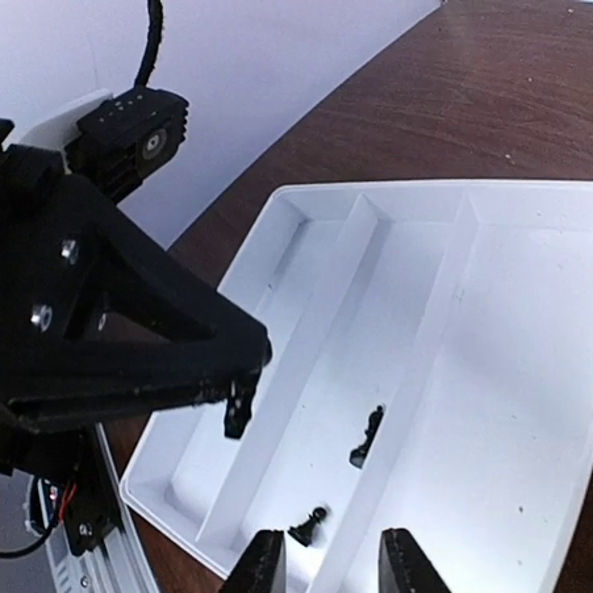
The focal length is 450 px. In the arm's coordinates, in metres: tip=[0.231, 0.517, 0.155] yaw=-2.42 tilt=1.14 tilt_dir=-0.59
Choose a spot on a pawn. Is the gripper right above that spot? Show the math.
Pawn: at (309, 527)
Spot straight below the gripper: (468, 572)
Offset right in the image ≈ -0.083 m
Offset up in the image ≈ 0.033 m
Image right, in the arm's axes = (cos(yaw), sin(yaw)) = (cos(-2.42), sin(-2.42)) = (-0.751, -0.661)
Image up, in the arm's axes = (-sin(yaw), cos(yaw)) = (0.661, -0.751)
Move = offset right × image right + offset up × image up = -0.083 × (-0.751, -0.661) + 0.033 × (0.661, -0.751) = (0.084, 0.030) m
Target = tip + move = (0.231, 0.517) + (0.084, 0.030) = (0.315, 0.547) m
Length of the move = √(0.084² + 0.030²) = 0.089 m
Lined up (within 0.02 m)? 0.089 ≥ 0.02, so no
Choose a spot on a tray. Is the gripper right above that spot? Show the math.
Tray: at (514, 368)
Spot straight below the gripper: (468, 572)
Offset right in the image ≈ 0.042 m
Offset up in the image ≈ 0.101 m
Image right, in the arm's axes = (cos(yaw), sin(yaw)) = (cos(-2.42), sin(-2.42)) = (-0.751, -0.661)
Image up, in the arm's axes = (-sin(yaw), cos(yaw)) = (0.661, -0.751)
Move = offset right × image right + offset up × image up = 0.042 × (-0.751, -0.661) + 0.101 × (0.661, -0.751) = (0.035, -0.104) m
Target = tip + move = (0.231, 0.517) + (0.035, -0.104) = (0.266, 0.413) m
Length of the move = √(0.035² + (-0.104)²) = 0.110 m
Lined up (within 0.02 m)? 0.110 ≥ 0.02, so no
